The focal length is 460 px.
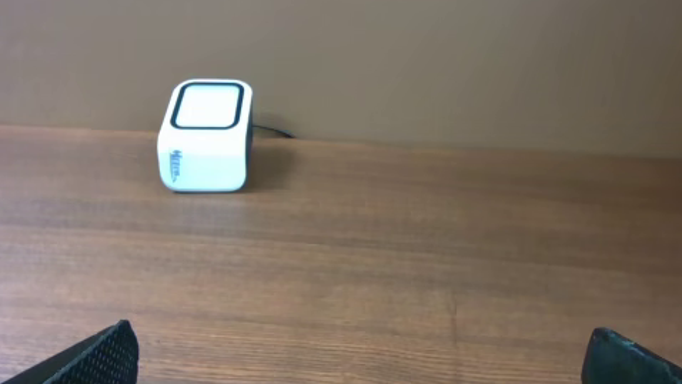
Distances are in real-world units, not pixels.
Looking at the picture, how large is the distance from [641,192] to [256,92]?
1.610 feet

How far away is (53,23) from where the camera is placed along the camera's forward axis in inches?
23.02

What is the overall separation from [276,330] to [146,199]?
0.24m

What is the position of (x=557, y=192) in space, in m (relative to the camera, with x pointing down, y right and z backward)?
(0.000, 0.249, -0.521)

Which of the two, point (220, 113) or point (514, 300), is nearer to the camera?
point (514, 300)

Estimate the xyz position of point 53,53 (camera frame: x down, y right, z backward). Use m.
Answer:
(-0.179, -0.371, -0.605)

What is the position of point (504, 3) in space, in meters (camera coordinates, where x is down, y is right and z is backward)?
(-0.223, 0.194, -0.533)

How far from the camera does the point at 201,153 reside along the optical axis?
1.571 ft

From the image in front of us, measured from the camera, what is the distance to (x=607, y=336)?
8.6 cm

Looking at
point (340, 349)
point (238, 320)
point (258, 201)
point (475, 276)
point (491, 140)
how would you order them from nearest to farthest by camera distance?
point (340, 349), point (238, 320), point (475, 276), point (258, 201), point (491, 140)

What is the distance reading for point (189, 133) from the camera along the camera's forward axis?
482 millimetres

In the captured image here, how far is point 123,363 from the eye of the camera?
9.2 centimetres

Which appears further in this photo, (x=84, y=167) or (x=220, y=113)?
(x=84, y=167)

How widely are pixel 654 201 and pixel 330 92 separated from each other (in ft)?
1.34

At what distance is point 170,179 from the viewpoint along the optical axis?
0.49 meters

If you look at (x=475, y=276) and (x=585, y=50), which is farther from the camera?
(x=585, y=50)

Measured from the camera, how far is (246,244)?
0.42m

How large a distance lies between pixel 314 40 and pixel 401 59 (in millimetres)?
111

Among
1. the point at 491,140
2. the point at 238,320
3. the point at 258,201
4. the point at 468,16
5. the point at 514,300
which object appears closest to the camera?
the point at 238,320

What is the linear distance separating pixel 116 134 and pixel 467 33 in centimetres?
47.8

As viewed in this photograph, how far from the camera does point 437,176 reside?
549 millimetres

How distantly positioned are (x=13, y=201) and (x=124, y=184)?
10.3cm

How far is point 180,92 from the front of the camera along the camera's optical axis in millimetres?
530
